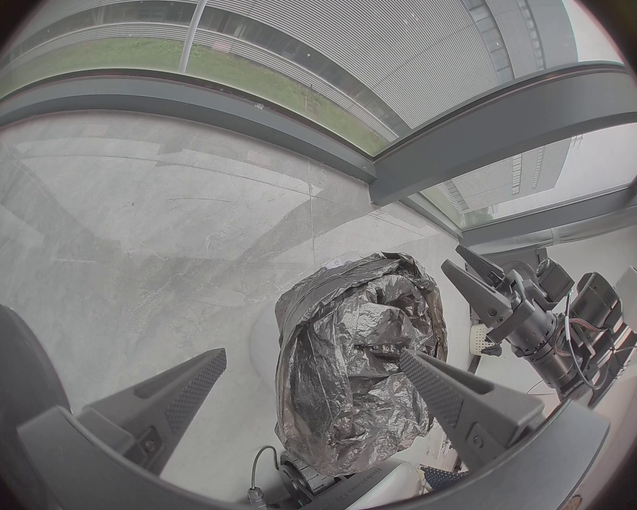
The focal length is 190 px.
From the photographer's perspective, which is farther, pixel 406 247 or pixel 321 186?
pixel 406 247

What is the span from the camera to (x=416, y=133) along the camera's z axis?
1.482 feet

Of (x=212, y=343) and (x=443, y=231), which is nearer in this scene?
(x=212, y=343)

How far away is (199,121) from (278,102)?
19.4 centimetres

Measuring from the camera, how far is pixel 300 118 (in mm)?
414

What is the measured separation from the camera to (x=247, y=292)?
31.6 cm

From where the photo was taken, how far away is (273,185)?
1.249 ft

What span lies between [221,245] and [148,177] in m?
0.183

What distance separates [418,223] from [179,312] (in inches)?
37.02

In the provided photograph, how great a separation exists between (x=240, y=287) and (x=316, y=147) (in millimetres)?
381

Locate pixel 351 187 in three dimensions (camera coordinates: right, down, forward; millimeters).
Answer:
(100, -202, 537)

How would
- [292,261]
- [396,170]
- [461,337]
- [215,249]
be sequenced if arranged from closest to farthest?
[215,249], [292,261], [396,170], [461,337]

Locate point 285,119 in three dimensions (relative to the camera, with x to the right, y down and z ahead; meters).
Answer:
(-0.078, -0.331, 0.389)

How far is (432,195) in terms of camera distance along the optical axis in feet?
2.843

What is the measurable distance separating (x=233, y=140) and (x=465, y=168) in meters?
0.556

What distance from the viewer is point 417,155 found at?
449mm

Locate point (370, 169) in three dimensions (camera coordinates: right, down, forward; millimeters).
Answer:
(165, -270, 549)

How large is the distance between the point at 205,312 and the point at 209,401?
167 millimetres

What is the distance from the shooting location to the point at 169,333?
0.227 metres

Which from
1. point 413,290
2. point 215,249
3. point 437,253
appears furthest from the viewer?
point 437,253

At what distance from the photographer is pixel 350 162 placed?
499mm

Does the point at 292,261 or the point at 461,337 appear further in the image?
the point at 461,337

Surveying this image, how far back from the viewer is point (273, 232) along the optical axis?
36.4 cm
